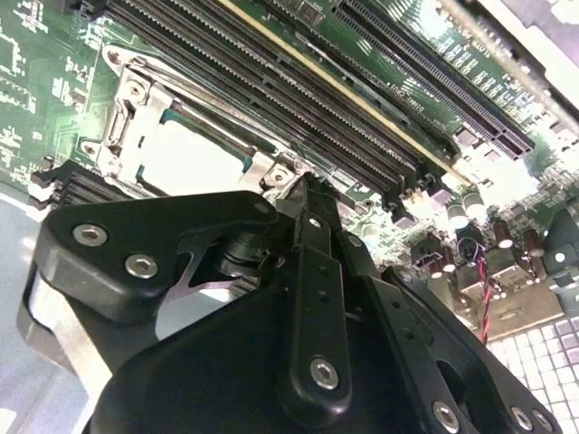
**Between the surface at (x=311, y=326) and the cpu cover at (x=137, y=126), how far is it? I need it in centimeters. No need to be exact.**
12

**What's farther from the viewpoint: the cpu cover at (x=137, y=126) or the surface at (x=311, y=326)?**
cpu cover at (x=137, y=126)

**Depth-wise, how much farther is the surface at (x=384, y=51) than the surface at (x=367, y=408)? I need it in centimeters. No need to be exact.**
5

